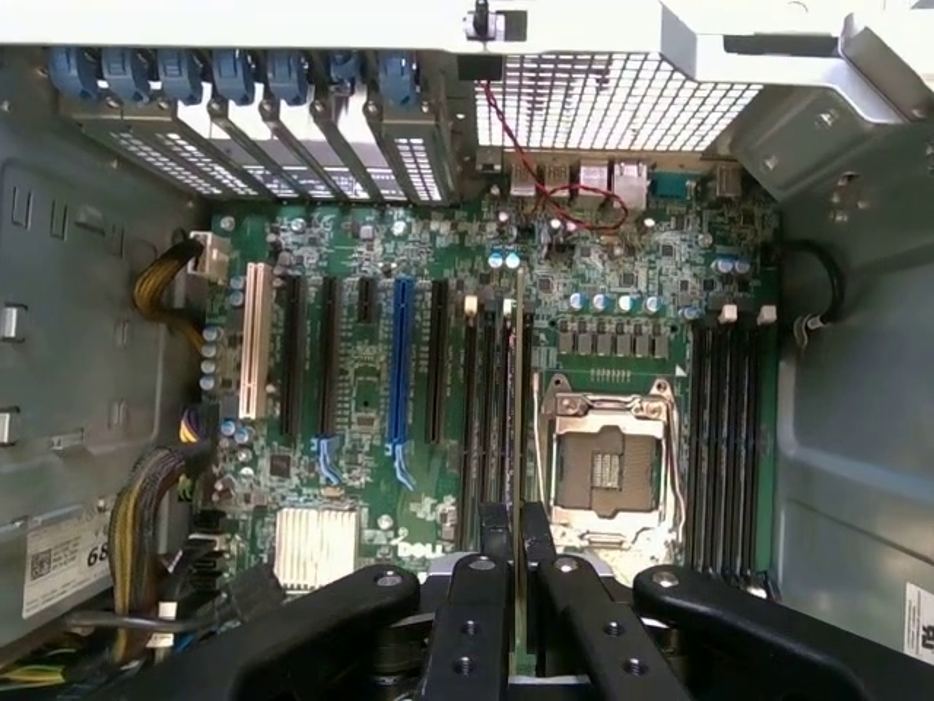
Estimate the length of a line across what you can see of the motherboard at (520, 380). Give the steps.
Real size ≈ 31.8 cm
Endpoints: (201, 391), (772, 373)
Size in the image = √((772 - 201)² + (391 - 373)²) = 571 px
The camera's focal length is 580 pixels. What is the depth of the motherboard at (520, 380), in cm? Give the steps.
Distance = focal length × real size / size in the image = 580 × 31.8 / 571 = 32.3 cm
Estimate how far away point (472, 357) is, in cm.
31.7
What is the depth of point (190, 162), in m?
0.269
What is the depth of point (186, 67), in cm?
20.4
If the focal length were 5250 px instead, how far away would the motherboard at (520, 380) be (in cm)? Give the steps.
Distance = focal length × real size / size in the image = 5250 × 31.8 / 571 = 292.4 cm
